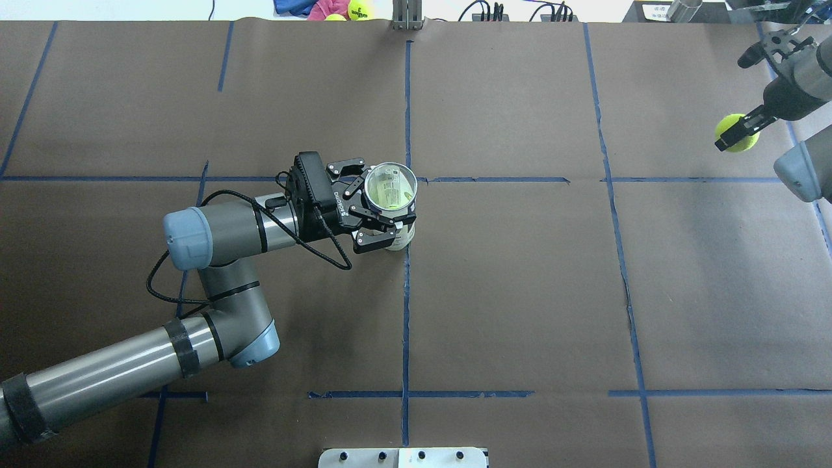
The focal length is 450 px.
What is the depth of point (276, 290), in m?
0.820
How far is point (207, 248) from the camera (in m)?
0.550
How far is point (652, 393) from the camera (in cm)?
76.2
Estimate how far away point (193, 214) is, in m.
0.552
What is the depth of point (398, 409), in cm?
74.9
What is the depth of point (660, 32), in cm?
103.4
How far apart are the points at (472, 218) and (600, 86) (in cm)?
42.2
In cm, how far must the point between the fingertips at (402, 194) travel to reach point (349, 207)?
9.3
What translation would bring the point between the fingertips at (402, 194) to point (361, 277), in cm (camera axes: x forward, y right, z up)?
12.6, -7.9, -13.9
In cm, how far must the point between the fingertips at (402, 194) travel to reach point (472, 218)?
21.3
